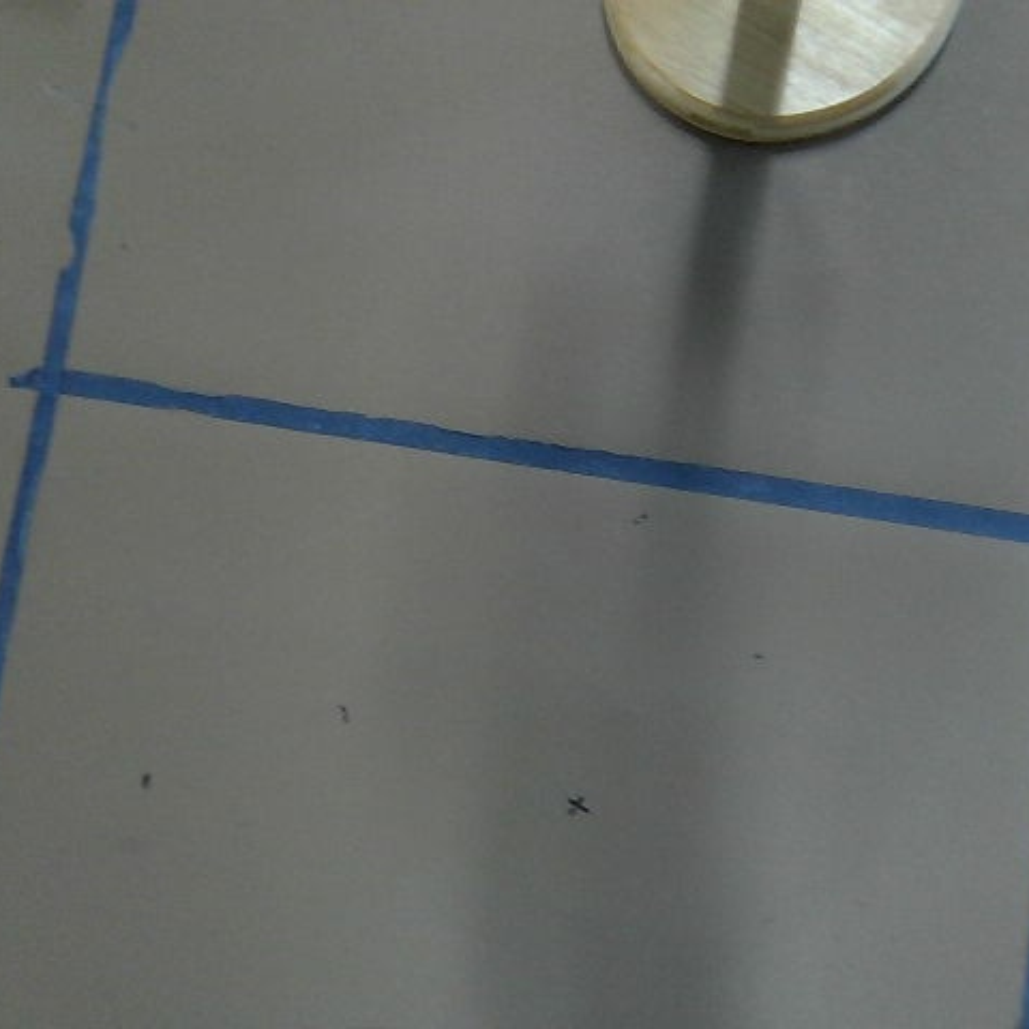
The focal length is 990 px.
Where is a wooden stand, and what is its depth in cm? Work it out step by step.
Pixel: (779, 61)
Edges: (629, 70), (925, 70)
Apparent size = 925 - 629 = 296 px
Real size ~ 10.7 cm
Depth = focal length * real size / apparent size = 990 * 10.7 / 296 = 35.8 cm
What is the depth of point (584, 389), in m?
0.37
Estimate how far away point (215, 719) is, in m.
0.38
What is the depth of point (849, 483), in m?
0.36
